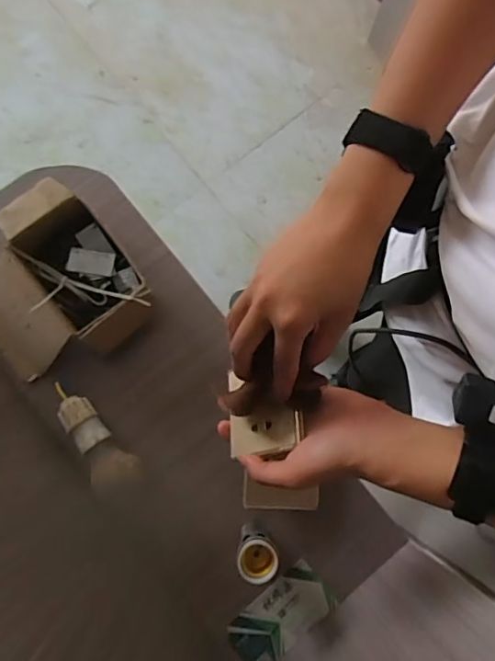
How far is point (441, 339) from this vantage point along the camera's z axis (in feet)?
1.426

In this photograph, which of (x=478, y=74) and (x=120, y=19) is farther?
(x=120, y=19)

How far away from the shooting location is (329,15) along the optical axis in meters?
1.716

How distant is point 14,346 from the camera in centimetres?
60.7

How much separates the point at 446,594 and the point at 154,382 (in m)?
0.369

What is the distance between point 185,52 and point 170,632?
1.628m

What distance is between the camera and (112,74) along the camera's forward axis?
5.326 feet

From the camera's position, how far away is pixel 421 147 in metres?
0.351

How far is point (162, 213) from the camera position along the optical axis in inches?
59.92

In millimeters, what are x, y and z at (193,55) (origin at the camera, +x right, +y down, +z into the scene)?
(-172, -872, 1639)

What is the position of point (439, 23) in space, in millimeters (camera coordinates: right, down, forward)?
(125, -199, 337)

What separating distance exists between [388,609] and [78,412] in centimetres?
37.5

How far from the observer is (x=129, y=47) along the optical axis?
1641mm

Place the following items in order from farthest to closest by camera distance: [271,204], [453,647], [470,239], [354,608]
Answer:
[271,204] → [354,608] → [453,647] → [470,239]

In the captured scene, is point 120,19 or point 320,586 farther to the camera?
point 120,19

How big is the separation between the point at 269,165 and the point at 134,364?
1106 mm

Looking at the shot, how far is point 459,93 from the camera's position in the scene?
35.6cm

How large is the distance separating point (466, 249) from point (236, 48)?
5.154ft

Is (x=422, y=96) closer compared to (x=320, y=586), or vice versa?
(x=422, y=96)

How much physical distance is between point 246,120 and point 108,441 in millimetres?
1294

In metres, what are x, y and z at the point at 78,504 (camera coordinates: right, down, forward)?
(-0.166, 0.171, 0.504)

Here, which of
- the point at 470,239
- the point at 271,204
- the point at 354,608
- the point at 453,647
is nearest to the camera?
the point at 470,239

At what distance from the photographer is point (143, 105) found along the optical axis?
5.259 ft
